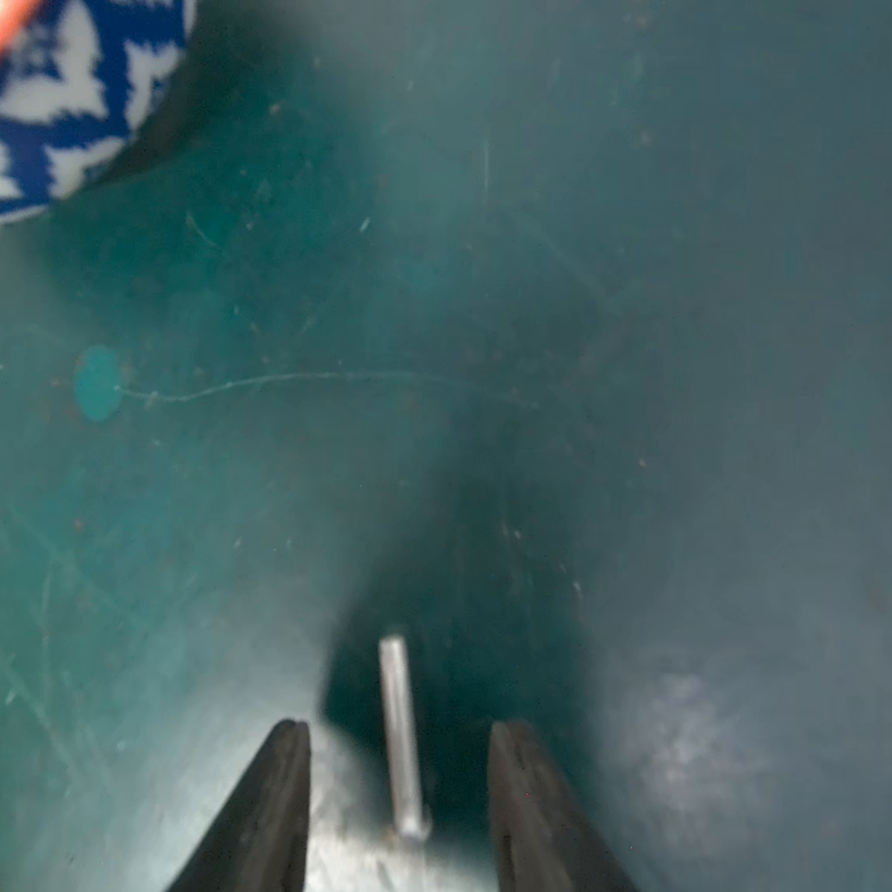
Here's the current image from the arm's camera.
Approach-axis distance from fingertips to the blue-flowered bowl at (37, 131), please. Report lengths in inches. Return JSON. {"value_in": 0.7}
Could you tell me how far to the left or right the blue-flowered bowl is from the fingers? Report lengths in inches. Return JSON. Positive means right. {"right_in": -1.8}
From the end effector's own viewpoint, up or down to point at the blue-flowered bowl? Return JSON. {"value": "up"}
